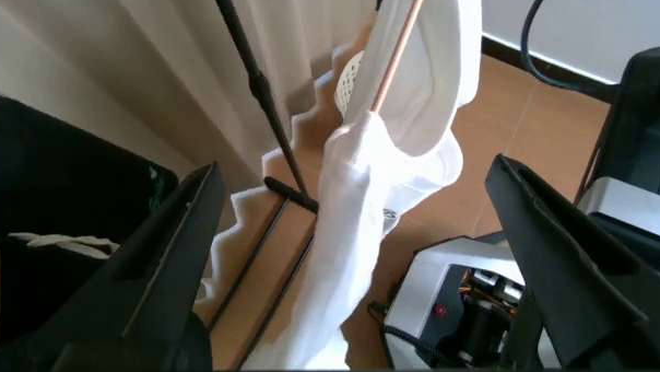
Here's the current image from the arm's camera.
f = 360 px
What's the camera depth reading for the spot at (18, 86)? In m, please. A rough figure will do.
About 0.5 metres

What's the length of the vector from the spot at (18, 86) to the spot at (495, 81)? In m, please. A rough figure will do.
About 1.5 metres

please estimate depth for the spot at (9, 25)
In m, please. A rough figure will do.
About 0.4 metres

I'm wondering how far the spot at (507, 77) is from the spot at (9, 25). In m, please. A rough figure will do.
About 1.6 metres

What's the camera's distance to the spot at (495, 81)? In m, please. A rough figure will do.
About 1.5 metres

